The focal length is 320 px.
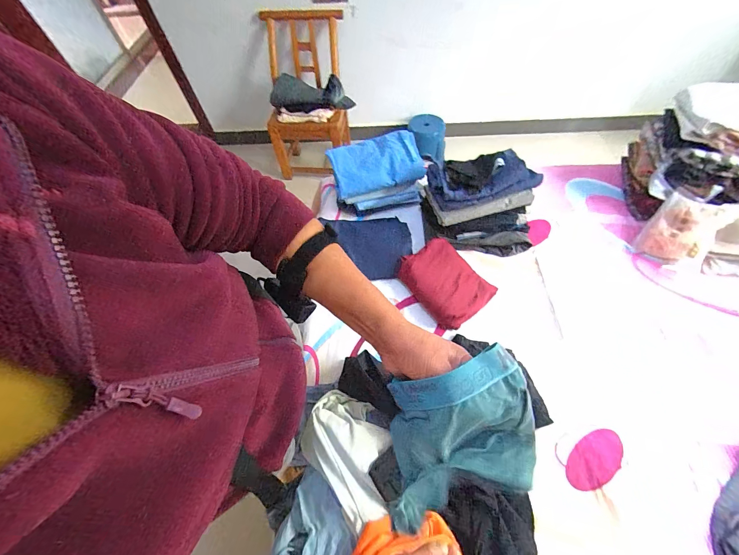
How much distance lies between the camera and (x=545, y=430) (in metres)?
0.702

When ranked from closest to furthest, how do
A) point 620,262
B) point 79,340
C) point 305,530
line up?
point 79,340, point 305,530, point 620,262

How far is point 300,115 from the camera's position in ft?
5.121

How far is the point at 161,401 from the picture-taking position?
0.595 ft

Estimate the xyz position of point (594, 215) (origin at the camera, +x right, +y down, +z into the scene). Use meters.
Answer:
(0.695, -0.190, 0.991)

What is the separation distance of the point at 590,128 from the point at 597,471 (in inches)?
72.70

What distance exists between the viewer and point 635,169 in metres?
1.004

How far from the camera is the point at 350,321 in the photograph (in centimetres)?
37.2

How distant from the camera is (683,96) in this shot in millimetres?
886

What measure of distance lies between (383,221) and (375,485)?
0.707 m

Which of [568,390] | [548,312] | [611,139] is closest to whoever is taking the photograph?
[568,390]

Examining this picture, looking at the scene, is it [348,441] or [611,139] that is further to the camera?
[611,139]

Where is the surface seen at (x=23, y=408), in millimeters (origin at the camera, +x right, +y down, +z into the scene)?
(-156, 59, 144)

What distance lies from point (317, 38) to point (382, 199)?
90.7 centimetres

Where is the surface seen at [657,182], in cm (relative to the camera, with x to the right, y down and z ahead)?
(79.6, -26.2, 88.7)

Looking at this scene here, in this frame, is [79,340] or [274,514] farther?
[274,514]

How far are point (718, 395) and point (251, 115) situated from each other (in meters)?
1.996

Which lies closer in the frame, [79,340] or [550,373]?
[79,340]

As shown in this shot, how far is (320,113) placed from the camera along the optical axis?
60.49 inches

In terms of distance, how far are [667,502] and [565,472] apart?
0.181 meters

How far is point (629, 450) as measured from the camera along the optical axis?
2.187ft

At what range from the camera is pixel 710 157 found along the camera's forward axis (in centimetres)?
82.1

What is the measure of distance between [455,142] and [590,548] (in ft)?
6.281
